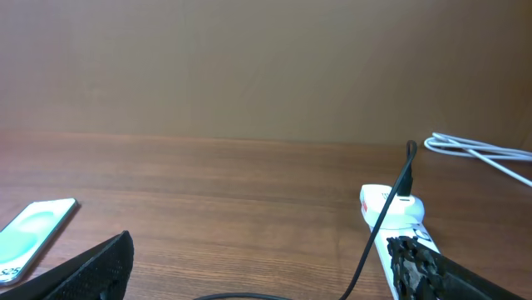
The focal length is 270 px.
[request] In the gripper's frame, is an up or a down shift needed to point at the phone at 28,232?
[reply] Down.
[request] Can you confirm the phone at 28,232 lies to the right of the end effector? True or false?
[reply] False.
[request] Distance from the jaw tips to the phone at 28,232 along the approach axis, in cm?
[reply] Approximately 19.9 cm.
